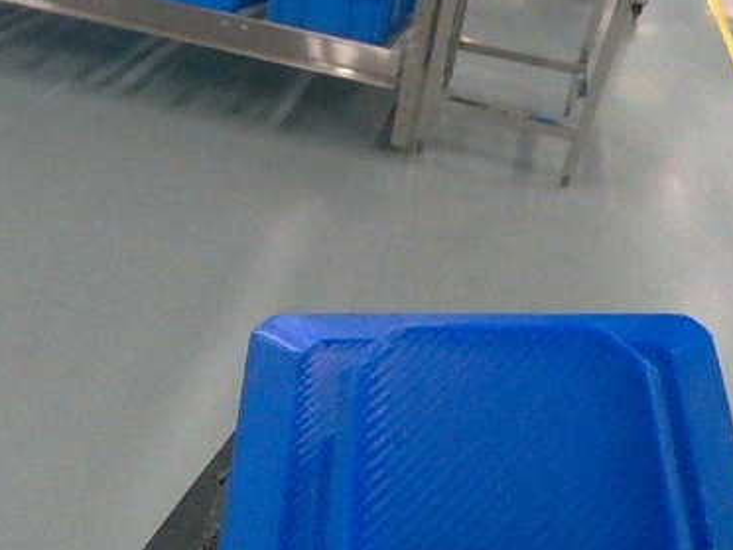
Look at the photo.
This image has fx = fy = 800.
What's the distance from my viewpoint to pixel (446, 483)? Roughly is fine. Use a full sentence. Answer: In camera coordinates, pixel (446, 483) has a depth of 7 cm.
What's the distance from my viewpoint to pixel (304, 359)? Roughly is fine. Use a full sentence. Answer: In camera coordinates, pixel (304, 359) has a depth of 7 cm.
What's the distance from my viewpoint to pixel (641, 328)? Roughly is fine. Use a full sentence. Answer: In camera coordinates, pixel (641, 328) has a depth of 8 cm.
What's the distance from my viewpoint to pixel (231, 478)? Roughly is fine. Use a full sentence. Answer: In camera coordinates, pixel (231, 478) has a depth of 7 cm.
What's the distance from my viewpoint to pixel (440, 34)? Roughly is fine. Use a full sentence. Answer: In camera coordinates, pixel (440, 34) has a depth of 224 cm.
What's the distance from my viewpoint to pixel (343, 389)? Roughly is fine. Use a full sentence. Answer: In camera coordinates, pixel (343, 389) has a depth of 7 cm.
